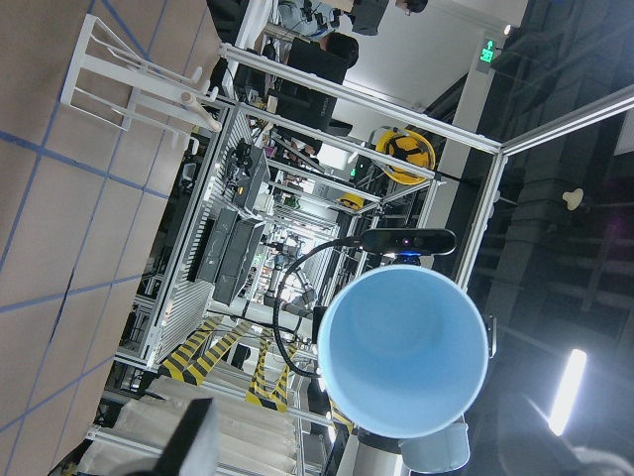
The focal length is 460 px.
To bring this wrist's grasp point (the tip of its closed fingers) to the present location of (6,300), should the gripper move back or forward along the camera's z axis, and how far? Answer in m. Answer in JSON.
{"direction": "forward", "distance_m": 0.522}

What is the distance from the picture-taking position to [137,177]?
104.9cm

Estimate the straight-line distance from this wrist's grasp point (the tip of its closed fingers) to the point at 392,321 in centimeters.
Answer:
20.1

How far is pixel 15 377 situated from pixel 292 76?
3.425ft

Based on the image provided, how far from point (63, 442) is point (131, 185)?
0.690m

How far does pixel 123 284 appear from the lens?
121.2 centimetres

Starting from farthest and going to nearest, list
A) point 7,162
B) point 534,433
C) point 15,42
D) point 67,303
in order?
point 67,303 > point 7,162 > point 15,42 > point 534,433

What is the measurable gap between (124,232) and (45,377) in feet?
1.149

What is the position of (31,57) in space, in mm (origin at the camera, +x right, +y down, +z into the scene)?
(-352, -223, 557)

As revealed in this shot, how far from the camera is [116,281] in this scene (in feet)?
3.779

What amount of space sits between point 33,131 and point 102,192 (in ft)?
0.962

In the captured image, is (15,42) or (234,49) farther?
(234,49)

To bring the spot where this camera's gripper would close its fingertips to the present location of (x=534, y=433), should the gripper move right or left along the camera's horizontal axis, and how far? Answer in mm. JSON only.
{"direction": "right", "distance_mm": 44}

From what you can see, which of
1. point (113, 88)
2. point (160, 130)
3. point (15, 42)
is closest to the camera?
point (15, 42)

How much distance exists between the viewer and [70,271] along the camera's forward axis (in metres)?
0.873

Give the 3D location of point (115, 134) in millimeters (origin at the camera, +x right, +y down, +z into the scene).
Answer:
(-384, -198, 862)

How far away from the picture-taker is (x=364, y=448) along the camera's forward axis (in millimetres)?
530

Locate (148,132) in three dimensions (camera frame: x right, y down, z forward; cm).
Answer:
(-38.1, -23.8, 101.9)

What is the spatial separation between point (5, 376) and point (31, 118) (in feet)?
1.442

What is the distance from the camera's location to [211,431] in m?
0.140

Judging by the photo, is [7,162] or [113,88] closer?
[7,162]

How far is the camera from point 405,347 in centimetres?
35.5

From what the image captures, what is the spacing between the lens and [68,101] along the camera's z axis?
65.5 cm

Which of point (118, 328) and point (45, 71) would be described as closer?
point (45, 71)

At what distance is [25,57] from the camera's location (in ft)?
1.796

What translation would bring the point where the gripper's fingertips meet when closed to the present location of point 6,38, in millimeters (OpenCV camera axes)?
(-360, -281, 346)
